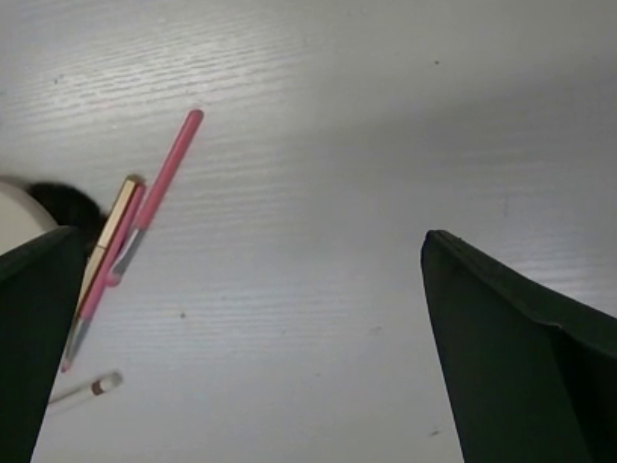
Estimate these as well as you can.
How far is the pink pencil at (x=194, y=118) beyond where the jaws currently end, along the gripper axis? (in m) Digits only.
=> 0.120
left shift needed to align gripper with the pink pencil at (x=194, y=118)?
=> yes
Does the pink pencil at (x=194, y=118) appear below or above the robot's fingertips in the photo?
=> above
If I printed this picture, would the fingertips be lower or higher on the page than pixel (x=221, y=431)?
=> higher
